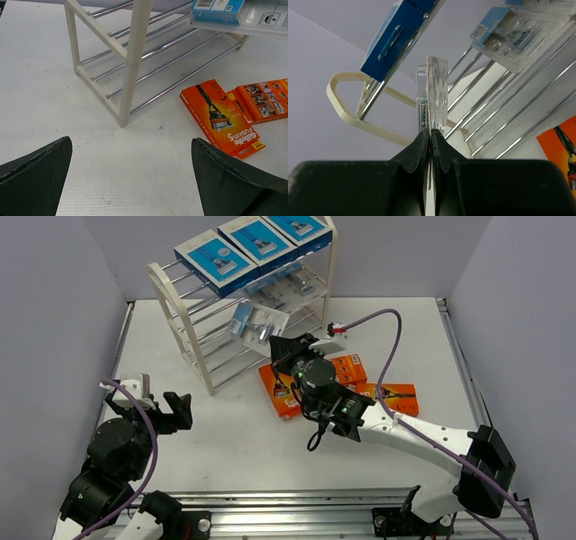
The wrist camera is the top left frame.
<question>Estimate the camera's range to the worktop near (45,90).</question>
<answer>Depth: 491 mm.</answer>
<question>Estimate the camera's range to the spot at pixel (98,24).</question>
<answer>Depth: 339 mm.</answer>
<question>Estimate the camera's range to the blue box near (217,0).</question>
<answer>Depth: 287 mm.</answer>
<question>Estimate the camera's range to the spot at pixel (103,200).</question>
<answer>Depth: 389 mm.</answer>
<question>Estimate the camera's range to the spot at pixel (2,113).</question>
<answer>Depth: 446 mm.</answer>
<question>Estimate the camera's range to the spot at pixel (277,76).</question>
<answer>Depth: 635 mm.</answer>
<question>Out of the spot at pixel (137,144) and the spot at pixel (130,67), which one is the farther away?</question>
<answer>The spot at pixel (137,144).</answer>
<question>What distance separates the spot at pixel (46,125) from the camera?</question>
<answer>448 mm.</answer>
